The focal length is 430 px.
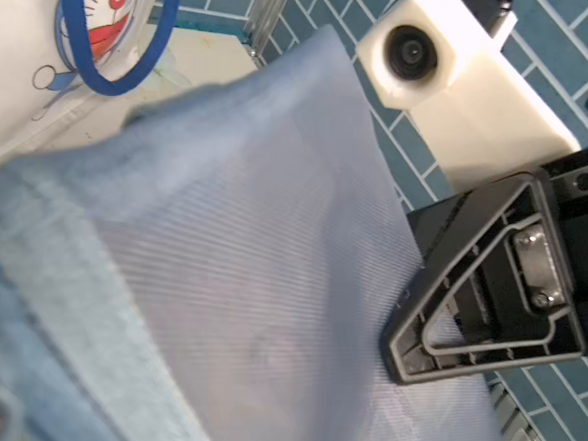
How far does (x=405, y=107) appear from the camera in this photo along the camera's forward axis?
0.165 m

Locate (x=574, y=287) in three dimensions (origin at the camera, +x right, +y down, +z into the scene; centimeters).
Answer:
(10.0, 2.3, 15.2)

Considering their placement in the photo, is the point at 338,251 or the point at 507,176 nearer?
the point at 338,251

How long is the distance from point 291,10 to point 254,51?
0.328ft

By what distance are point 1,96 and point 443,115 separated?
374mm

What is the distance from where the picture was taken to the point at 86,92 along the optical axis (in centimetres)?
52.0

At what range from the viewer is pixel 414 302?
0.133 m

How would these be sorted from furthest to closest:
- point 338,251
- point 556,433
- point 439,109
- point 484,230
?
point 556,433 → point 439,109 → point 484,230 → point 338,251

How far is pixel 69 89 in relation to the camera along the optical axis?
0.469m

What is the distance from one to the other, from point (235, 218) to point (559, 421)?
707 millimetres

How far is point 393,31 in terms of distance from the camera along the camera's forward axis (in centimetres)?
15.5

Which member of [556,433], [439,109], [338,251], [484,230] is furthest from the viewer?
[556,433]

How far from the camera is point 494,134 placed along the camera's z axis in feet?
0.534

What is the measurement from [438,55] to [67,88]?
0.413 metres

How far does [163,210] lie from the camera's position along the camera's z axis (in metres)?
0.071

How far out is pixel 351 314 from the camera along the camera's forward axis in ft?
0.387

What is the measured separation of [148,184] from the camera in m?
0.069

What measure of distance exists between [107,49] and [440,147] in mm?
376

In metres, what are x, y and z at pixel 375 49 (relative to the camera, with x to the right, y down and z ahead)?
(0.028, -0.054, 0.159)

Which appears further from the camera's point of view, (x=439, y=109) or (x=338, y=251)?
(x=439, y=109)

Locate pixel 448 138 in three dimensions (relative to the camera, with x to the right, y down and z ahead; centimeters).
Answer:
(5.8, -2.8, 16.9)

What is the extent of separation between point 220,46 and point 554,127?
0.682 metres
